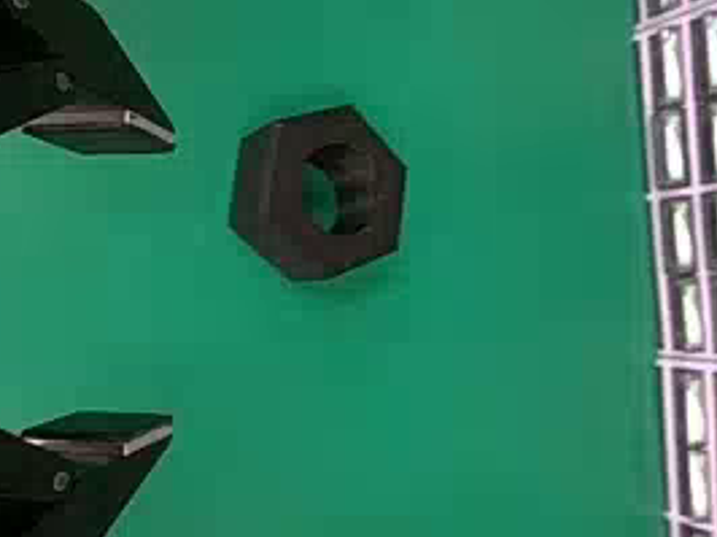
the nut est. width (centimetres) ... 9.4
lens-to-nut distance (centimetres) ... 29.8
